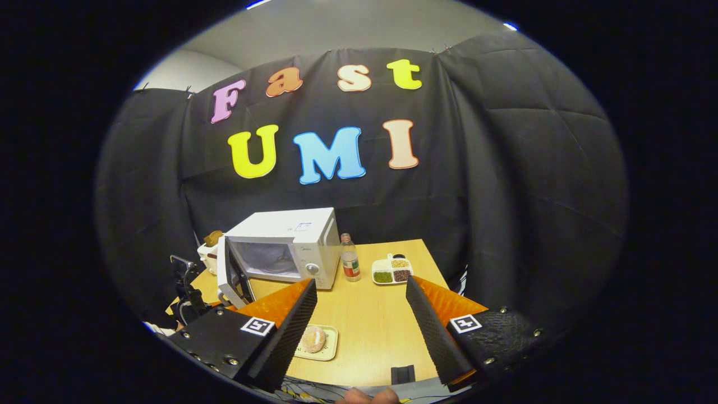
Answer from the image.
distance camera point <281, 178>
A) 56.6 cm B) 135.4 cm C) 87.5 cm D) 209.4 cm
C
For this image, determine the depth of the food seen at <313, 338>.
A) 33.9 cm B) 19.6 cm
A
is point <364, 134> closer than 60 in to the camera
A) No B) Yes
B
